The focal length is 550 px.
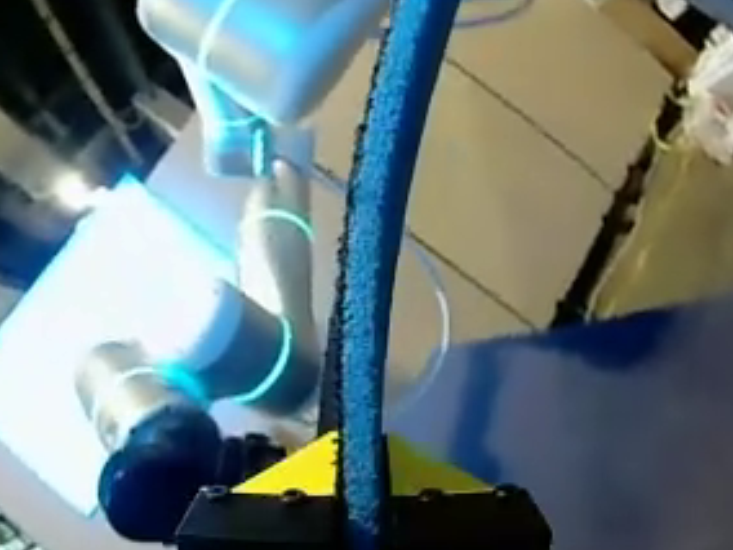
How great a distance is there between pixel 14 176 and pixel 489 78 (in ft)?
15.49

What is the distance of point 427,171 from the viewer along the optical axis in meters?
2.33

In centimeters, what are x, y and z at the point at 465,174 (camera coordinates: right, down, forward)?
(44.2, -44.3, 236.7)

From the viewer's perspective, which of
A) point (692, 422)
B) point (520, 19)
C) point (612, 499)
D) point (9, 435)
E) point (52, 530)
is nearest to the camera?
point (692, 422)

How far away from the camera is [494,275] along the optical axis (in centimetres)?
235.3

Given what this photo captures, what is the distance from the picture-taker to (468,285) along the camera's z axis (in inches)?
91.79

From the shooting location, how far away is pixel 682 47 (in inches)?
90.02

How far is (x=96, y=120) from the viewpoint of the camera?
17.387 ft

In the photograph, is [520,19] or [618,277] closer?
[618,277]

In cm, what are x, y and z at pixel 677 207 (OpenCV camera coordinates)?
(131.9, -26.0, 203.6)

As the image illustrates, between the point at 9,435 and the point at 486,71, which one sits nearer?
the point at 9,435

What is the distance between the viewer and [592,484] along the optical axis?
0.41m

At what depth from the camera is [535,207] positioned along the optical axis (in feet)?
7.93

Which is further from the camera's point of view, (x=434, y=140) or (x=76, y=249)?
(x=434, y=140)

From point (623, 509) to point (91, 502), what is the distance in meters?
1.73

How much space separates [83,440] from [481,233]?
179.2 cm

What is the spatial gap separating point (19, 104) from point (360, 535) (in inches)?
216.23

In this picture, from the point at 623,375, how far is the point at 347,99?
2.03 metres

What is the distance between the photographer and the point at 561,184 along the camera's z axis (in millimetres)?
2448

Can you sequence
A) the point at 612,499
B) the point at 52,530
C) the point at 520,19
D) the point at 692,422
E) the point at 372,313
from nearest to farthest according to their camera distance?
1. the point at 372,313
2. the point at 692,422
3. the point at 612,499
4. the point at 52,530
5. the point at 520,19

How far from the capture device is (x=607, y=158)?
2497 mm

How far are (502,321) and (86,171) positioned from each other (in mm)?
5156

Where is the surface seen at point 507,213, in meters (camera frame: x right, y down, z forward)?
(0.633, -0.273, 2.389)
